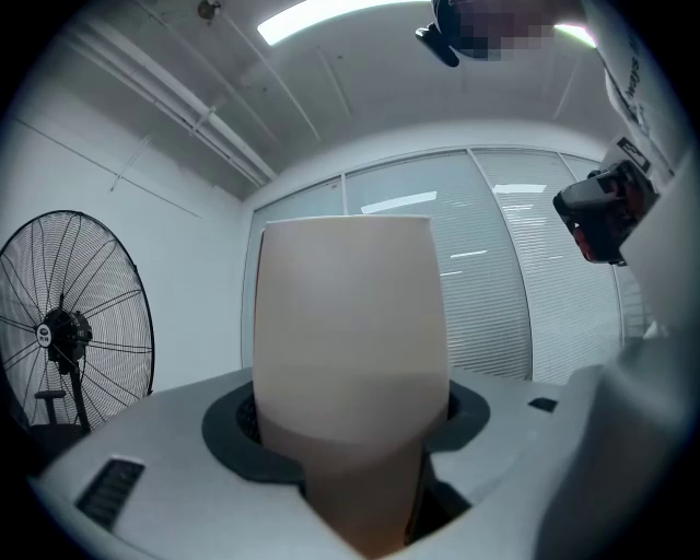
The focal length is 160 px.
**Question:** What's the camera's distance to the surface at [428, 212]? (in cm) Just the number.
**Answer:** 107.3

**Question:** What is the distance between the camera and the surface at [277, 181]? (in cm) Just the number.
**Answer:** 174.6

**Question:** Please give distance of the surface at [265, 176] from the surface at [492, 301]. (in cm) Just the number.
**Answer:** 255.1

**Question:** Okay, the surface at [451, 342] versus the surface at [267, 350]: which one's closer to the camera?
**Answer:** surface at [267, 350]

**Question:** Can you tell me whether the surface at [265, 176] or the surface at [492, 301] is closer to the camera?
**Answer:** surface at [492, 301]

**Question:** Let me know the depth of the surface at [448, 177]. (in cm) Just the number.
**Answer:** 107.7

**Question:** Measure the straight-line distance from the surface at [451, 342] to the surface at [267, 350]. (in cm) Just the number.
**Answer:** 106.4

